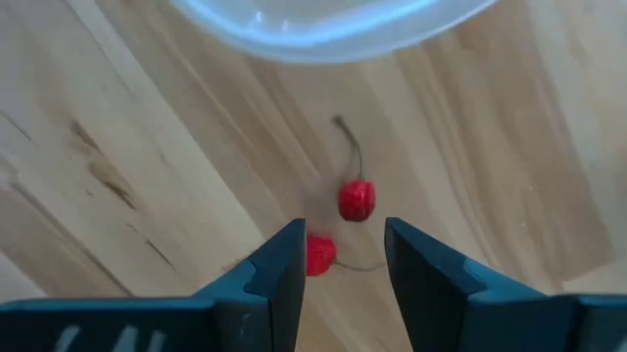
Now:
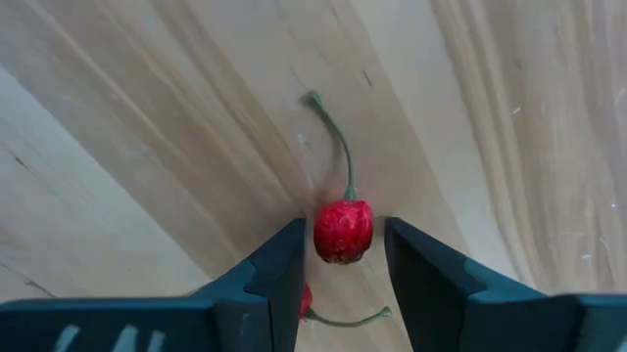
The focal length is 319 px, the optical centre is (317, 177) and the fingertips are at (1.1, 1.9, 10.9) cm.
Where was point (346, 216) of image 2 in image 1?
[358, 190]
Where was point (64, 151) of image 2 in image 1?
[187, 149]
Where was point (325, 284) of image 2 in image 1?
[344, 238]
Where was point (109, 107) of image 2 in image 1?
[216, 118]
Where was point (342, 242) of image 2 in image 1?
[356, 208]
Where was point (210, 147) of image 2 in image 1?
[275, 147]
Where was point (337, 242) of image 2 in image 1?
[352, 207]
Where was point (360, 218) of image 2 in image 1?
[367, 192]
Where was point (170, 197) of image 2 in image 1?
[246, 179]
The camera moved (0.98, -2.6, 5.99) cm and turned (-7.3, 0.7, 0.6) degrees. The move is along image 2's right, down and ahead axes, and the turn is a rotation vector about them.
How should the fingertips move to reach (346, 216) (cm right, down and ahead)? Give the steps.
Same point in image 1: (358, 190)
Lens distortion: small
With the camera's turn undone = (358, 190) rotated by (7.3, -0.7, -0.6) degrees = (354, 149)
Parallax in y = 149 - 216 = -67 px
Pixels from centre = 149 - 177 = -28 px
Depth = (focal length × move down - pixels from centre × move ahead) / parallax = (319 × (-2.6) - (-28) × 5.99) / (-67) = (-829.4 - (-167.72)) / (-67) = -661.68 / (-67) = 9.9 cm
Right of the camera = (x - centre x) × depth / focal length = (346 - 317) × 9.9 / 319 = 0.9 cm
Down from the camera = (y - centre y) × depth / focal length = (216 - 177) × 9.9 / 319 = 1.2 cm
From the fingertips = (right, down, depth) - fingertips = (0.9, 1.2, 9.9) - (1.1, 1.9, 10.9) = (-0.2, -0.7, -1.0) cm
Between the fingers? yes
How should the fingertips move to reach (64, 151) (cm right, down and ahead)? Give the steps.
Same point in image 1: (187, 149)
Lens distortion: small
With the camera's turn undone = (187, 149) rotated by (7.3, -0.7, -0.6) degrees = (179, 109)
Parallax in x = 179 - 64 = 115 px
Pixels from centre = 179 - 317 = -138 px
Depth = (focal length × move right - pixels from centre × move ahead) / parallax = (319 × 0.98 - (-138) × 5.99) / 115 = (312.62 - (-826.62)) / 115 = 1139.24 / 115 = 9.9 cm
Right of the camera = (x - centre x) × depth / focal length = (64 - 317) × 9.9 / 319 = -7.9 cm
Down from the camera = (y - centre y) × depth / focal length = (151 - 177) × 9.9 / 319 = -0.8 cm
From the fingertips = (right, down, depth) - fingertips = (-7.9, -0.8, 9.9) - (1.1, 1.9, 10.9) = (-9.0, -2.7, -1.0) cm
Between the fingers? no
